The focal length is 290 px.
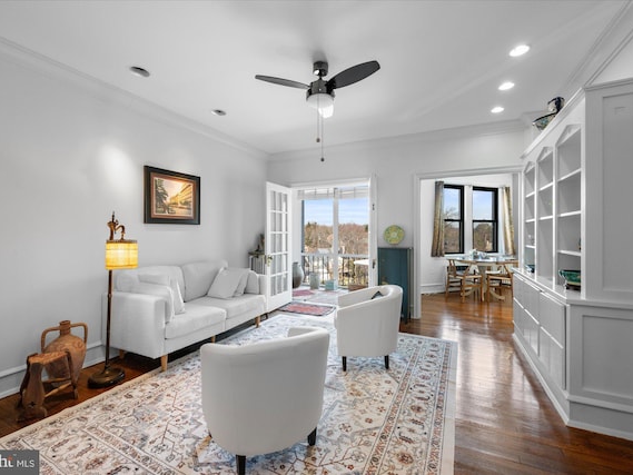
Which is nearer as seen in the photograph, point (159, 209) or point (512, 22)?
point (512, 22)

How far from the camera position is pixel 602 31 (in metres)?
2.23

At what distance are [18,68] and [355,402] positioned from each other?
3985 millimetres

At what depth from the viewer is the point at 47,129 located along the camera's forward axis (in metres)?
2.67

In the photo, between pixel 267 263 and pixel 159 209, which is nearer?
pixel 159 209

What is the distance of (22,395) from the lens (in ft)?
6.94

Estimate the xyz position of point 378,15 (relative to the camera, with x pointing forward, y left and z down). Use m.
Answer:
(2.08, -0.45, -1.59)

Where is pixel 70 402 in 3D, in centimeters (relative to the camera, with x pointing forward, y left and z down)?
(233, 196, 131)

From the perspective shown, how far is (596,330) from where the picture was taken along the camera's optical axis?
78.0 inches

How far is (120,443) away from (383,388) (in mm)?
1947

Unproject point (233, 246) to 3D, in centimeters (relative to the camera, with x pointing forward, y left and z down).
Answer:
(493, 141, 15)

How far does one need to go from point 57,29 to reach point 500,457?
4300 millimetres

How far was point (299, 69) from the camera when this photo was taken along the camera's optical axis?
278 centimetres

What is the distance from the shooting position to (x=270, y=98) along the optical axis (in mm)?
3406

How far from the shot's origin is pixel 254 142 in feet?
16.7

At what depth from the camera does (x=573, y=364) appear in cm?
204

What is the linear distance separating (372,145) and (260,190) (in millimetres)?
2245

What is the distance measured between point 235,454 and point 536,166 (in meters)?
3.81

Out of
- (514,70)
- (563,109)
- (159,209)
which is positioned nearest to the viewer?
(563,109)

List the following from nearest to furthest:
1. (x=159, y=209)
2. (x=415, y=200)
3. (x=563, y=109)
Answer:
(x=563, y=109) → (x=159, y=209) → (x=415, y=200)

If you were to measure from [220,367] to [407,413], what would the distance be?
1.53 m

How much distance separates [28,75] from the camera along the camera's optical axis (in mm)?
2558
